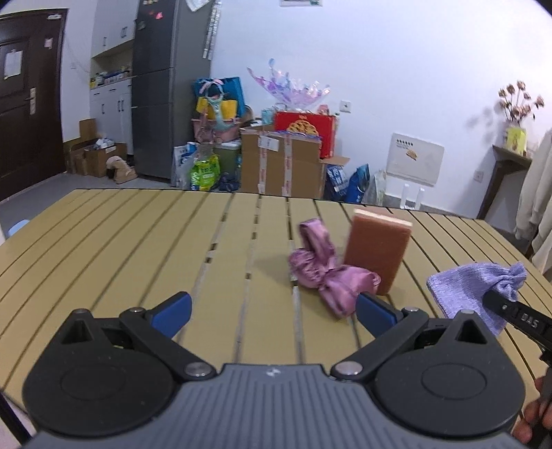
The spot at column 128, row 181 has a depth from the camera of 2.11 m.
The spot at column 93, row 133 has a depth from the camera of 2.48 m.
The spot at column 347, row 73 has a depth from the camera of 1.66 m.
